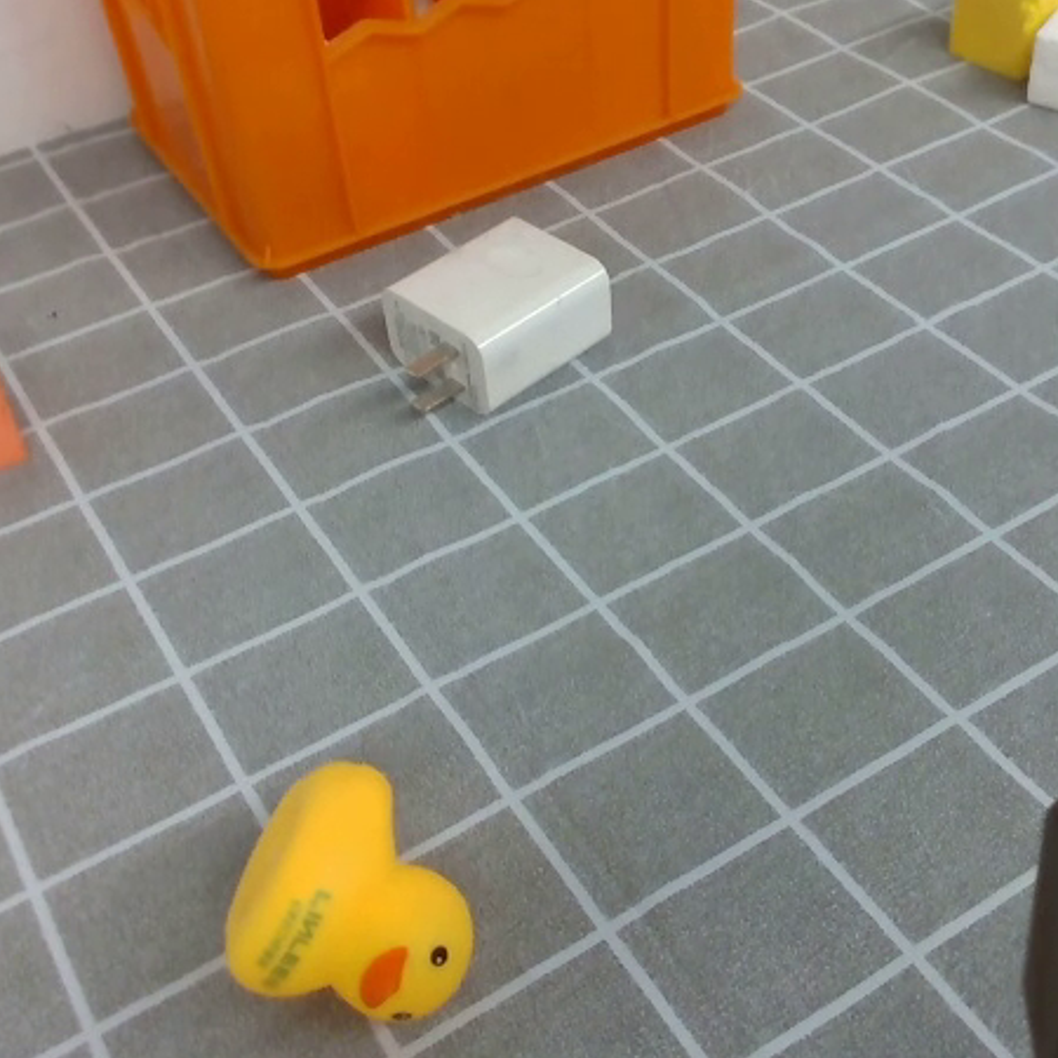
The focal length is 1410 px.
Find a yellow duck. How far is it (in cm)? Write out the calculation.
Pixel: (349, 920)
Endpoints: (248, 866), (468, 913)
Apparent size = √((468 - 248)² + (913 - 866)²) = 225 px
True size ≈ 4.4 cm
Distance from the camera = focal length · true size / apparent size = 1410 · 4.4 / 225 = 27.6 cm
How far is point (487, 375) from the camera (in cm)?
41.1
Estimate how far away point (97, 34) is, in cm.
55.5
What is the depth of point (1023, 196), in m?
0.496
